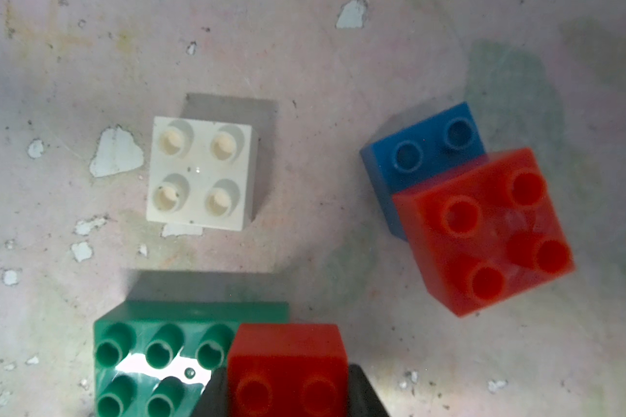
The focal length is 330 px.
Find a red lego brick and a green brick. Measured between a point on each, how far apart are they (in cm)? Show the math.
Red lego brick: pixel (286, 362), depth ~ 8.5 cm
Green brick: pixel (160, 344), depth ~ 11.1 cm
Gap in the image plane ~ 4.3 cm
Depth gap = 11.1 - 8.5 = 2.6 cm
Straight-line distance = sqrt(gap in the image plane**2 + depth gap**2) = sqrt(4.3**2 + 2.6**2) = 5.0 cm
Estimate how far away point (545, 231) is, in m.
0.081
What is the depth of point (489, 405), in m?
0.121
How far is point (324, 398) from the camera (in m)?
0.083
